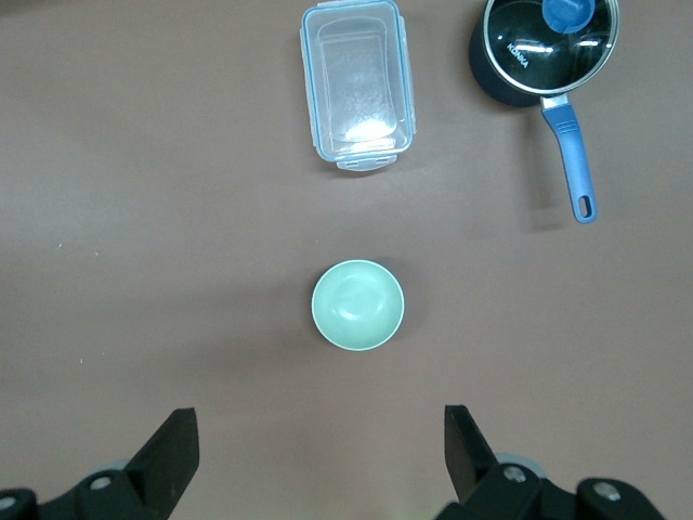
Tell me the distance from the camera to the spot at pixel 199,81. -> 0.620 m
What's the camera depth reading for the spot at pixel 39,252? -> 0.657 m
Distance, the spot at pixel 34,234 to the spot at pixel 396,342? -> 0.596 m
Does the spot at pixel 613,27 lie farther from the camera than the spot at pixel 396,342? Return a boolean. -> false
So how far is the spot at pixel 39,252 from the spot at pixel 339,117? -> 0.518 m
